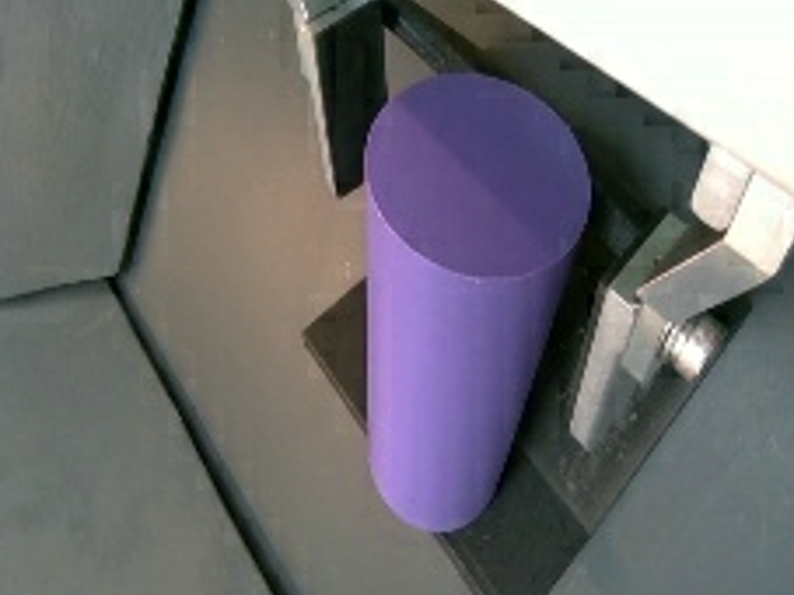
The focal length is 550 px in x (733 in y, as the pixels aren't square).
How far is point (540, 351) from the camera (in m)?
0.137
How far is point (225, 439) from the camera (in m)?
0.316
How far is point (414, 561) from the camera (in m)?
0.248
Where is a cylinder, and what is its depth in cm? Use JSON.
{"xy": [480, 197], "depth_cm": 11.4}
